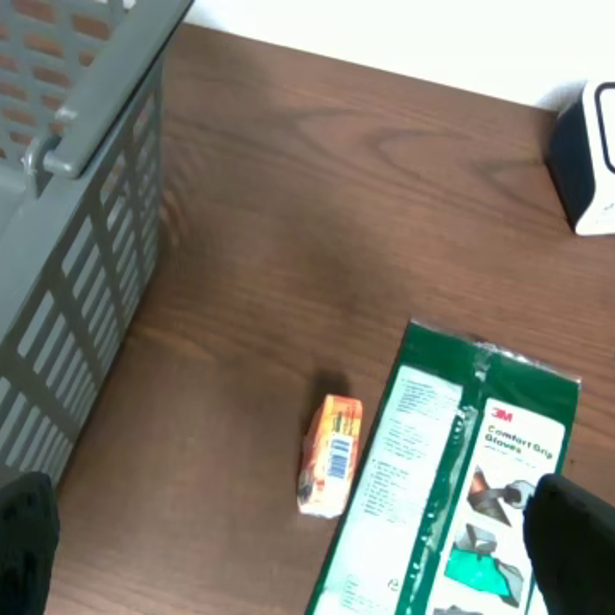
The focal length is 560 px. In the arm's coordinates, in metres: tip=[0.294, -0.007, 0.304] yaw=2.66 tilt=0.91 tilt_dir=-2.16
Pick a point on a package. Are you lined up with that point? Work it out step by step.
Package: pixel (330, 446)
Spot straight below the gripper: (219, 552)
Gap right in the image ≈ 0.067 m
Gap up in the image ≈ 0.063 m
Image right, in the arm's axes = (cos(yaw), sin(yaw)) = (cos(2.66), sin(2.66)) = (-0.886, 0.463)
Image up, in the arm's axes = (-sin(yaw), cos(yaw)) = (-0.463, -0.886)
Move = gap right * image right + gap up * image up = 0.067 * (-0.886, 0.463) + 0.063 * (-0.463, -0.886) = (-0.089, -0.025) m
Goal = tip + move = (0.294, -0.007) + (-0.089, -0.025) = (0.205, -0.032) m
Distance to move = sqrt((-0.089)^2 + (-0.025)^2) = 0.092 m
Lined up (within 0.02 m)? 0.092 >= 0.02, so no
